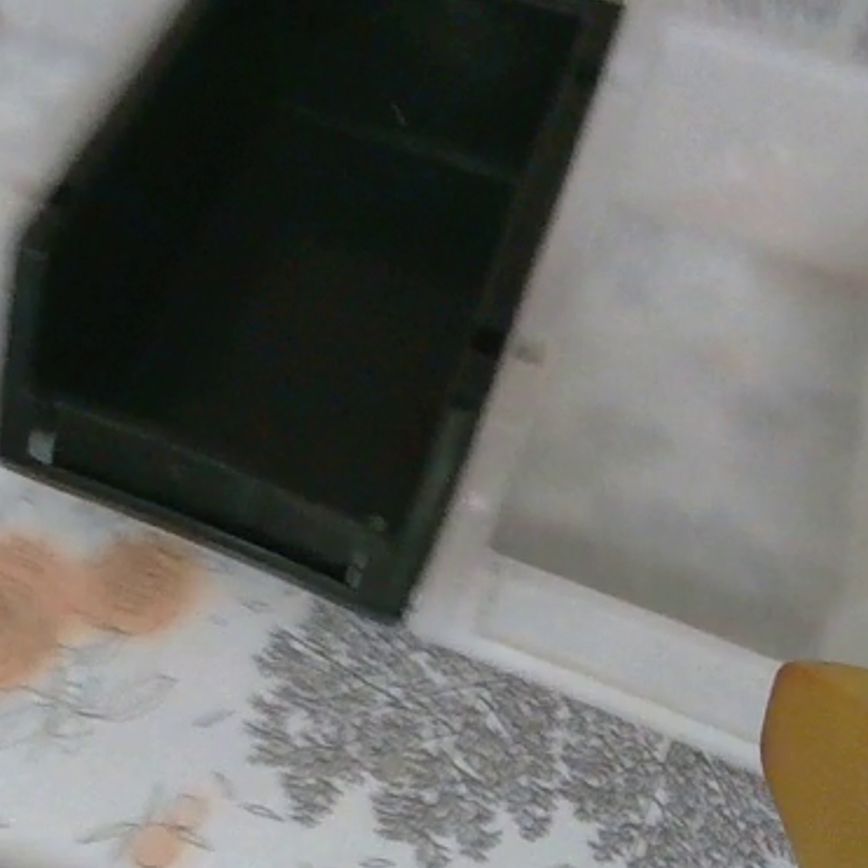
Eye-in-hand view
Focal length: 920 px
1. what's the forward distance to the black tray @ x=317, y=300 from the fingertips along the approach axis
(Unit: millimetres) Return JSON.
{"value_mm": 213}
